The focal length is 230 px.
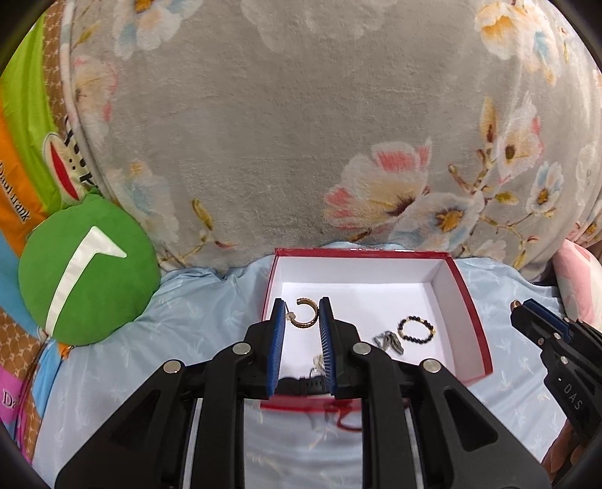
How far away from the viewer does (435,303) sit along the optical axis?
0.390m

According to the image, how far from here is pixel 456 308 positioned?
32.8 cm

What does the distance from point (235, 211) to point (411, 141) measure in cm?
30.8

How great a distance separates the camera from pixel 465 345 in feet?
0.914

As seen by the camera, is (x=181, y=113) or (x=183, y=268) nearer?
(x=181, y=113)

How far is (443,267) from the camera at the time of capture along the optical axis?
1.264 feet

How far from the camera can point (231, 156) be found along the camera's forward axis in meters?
0.316

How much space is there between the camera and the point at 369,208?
385mm

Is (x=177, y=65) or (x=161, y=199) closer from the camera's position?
(x=177, y=65)

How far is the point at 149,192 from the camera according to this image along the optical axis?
1.146 feet

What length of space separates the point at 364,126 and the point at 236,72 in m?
0.188

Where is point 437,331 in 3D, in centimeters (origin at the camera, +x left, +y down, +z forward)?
(-24.7, 15.9, 34.6)

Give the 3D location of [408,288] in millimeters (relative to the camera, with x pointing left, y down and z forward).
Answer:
(-215, 88, 424)

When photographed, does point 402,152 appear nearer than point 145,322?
Yes

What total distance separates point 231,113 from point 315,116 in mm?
114

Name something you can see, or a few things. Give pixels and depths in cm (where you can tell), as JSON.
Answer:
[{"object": "gold hoop earring", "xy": [305, 319]}, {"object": "red box", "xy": [466, 303], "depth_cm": 30.3}, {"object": "grey floral blanket", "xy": [301, 131], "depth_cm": 29.2}, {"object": "pink pillow", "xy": [575, 271]}, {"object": "green round cushion", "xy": [86, 278]}, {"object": "black bead ring", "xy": [415, 330]}]

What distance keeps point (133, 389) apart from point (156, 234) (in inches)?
12.46

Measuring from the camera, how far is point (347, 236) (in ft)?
1.424
